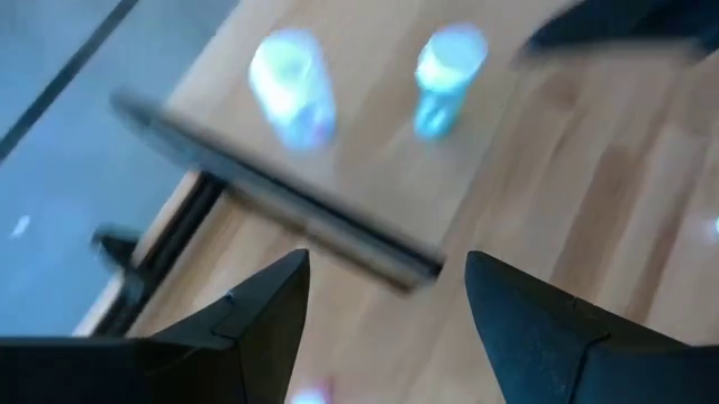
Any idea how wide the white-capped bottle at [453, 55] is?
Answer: 25 millimeters.
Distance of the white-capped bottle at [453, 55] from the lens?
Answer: 163 millimeters.
